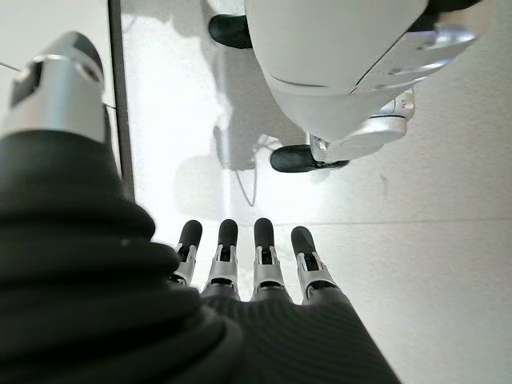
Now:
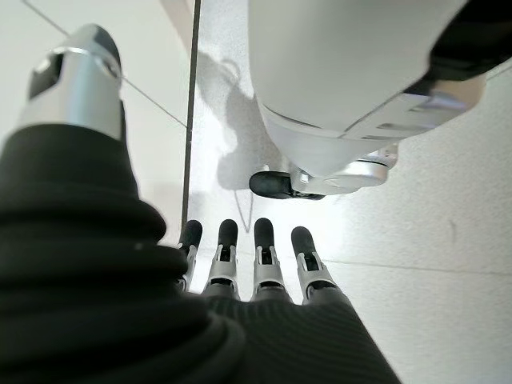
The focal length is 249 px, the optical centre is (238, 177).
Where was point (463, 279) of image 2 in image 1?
[395, 228]
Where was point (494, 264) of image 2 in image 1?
[423, 212]
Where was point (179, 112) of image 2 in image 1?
hidden
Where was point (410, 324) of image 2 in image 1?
[349, 273]
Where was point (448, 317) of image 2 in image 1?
[383, 263]
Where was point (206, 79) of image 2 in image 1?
[134, 54]
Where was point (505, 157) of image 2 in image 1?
[433, 108]
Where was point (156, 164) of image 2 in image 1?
hidden
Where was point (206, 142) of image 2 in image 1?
[142, 122]
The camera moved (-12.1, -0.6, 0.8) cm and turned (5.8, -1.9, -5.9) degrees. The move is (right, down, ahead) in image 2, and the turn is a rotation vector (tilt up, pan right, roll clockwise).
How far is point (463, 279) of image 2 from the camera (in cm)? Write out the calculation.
Match in image 1: (395, 228)
Lens distortion: too large to triangulate
Estimated depth ~ 56.4 cm
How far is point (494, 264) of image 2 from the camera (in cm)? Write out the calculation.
Match in image 1: (423, 212)
Lens distortion: too large to triangulate
Estimated depth ~ 56.1 cm
